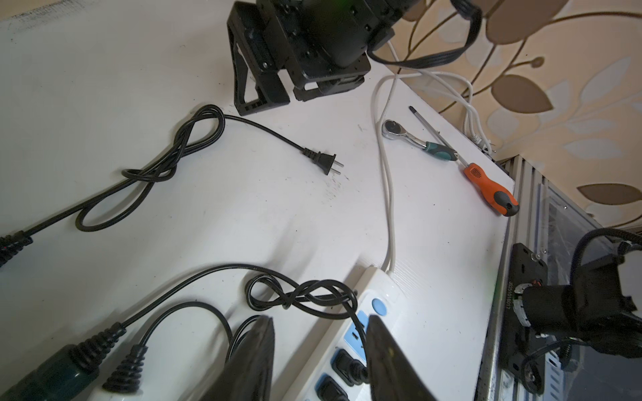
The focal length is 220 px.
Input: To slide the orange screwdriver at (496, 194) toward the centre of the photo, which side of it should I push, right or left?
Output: Right.
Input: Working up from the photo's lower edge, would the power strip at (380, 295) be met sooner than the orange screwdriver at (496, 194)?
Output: Yes.
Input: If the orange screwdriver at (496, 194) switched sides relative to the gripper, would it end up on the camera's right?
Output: No.
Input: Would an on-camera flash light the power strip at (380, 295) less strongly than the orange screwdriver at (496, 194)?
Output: No.
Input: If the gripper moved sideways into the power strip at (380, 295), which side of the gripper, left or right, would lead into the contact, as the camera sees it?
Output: Right.
